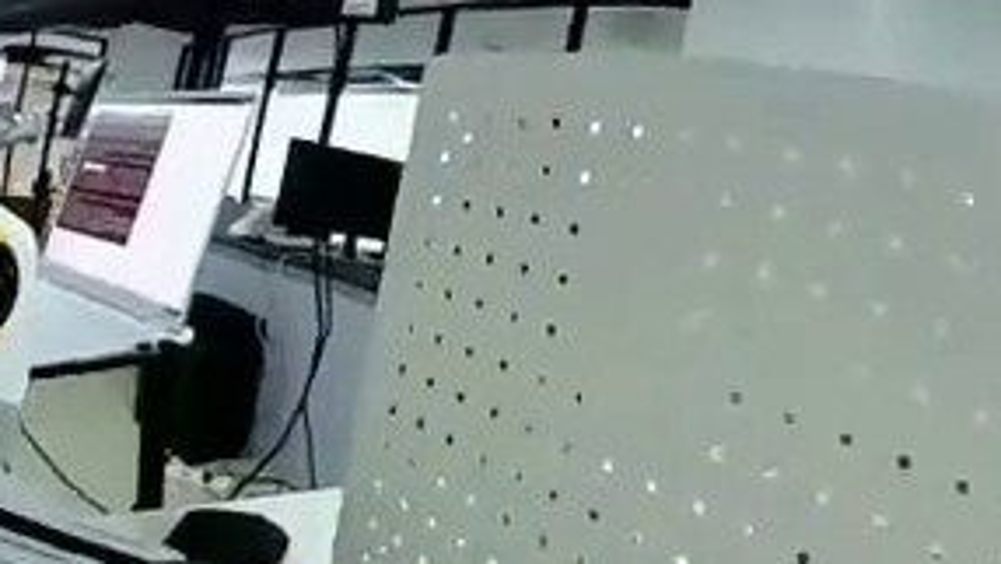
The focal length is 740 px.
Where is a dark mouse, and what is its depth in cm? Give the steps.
Pixel: (222, 537)
Edge pixels: (169, 532), (284, 549)
Size in pixels = sqrt((284 - 169)^2 + (549 - 532)^2) = 116 px
Actual size: about 8.7 cm
Depth = focal length * actual size / size in pixels = 740 * 8.7 / 116 = 55.5 cm
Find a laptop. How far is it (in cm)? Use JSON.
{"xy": [145, 194], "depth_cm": 72.8}
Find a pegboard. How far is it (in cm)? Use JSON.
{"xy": [799, 415], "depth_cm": 27.2}
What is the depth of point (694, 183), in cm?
30.3
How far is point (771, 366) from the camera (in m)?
0.281
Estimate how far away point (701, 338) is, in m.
0.304
